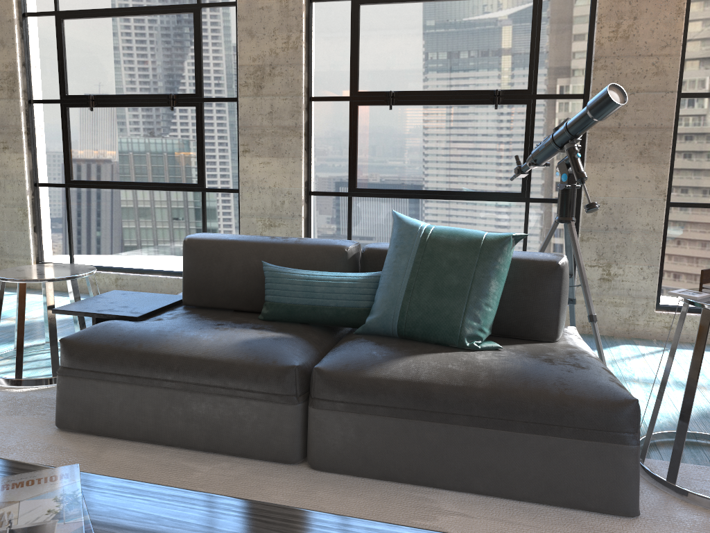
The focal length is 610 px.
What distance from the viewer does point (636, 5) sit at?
3463 mm

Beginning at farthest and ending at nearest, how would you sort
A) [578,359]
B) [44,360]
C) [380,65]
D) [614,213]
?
[380,65] → [614,213] → [44,360] → [578,359]

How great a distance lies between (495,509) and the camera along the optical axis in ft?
6.03

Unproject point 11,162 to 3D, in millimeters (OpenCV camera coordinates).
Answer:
(-2635, -800, 4716)

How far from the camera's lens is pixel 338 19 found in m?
3.97

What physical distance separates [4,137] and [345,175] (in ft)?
8.87

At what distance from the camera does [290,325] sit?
95.6 inches

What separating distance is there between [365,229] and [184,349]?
2143 mm

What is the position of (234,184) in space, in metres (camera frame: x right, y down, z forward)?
(-0.85, -0.58, 4.34)

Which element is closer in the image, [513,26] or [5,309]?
[513,26]

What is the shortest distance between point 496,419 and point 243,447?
0.86 meters

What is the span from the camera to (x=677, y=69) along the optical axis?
3460 millimetres

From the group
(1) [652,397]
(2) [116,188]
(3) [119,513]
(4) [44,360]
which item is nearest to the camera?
(3) [119,513]

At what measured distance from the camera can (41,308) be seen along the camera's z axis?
13.8 feet

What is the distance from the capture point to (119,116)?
449 cm

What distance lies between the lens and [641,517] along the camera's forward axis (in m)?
1.81

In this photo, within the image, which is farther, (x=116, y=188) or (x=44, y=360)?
(x=116, y=188)

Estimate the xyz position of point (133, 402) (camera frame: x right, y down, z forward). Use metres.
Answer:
(-0.80, 0.49, 2.21)

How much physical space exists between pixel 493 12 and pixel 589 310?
1914 mm

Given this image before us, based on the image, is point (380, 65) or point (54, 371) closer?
point (54, 371)

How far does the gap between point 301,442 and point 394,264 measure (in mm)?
716

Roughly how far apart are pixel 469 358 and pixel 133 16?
3.66m

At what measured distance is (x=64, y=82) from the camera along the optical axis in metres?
4.56
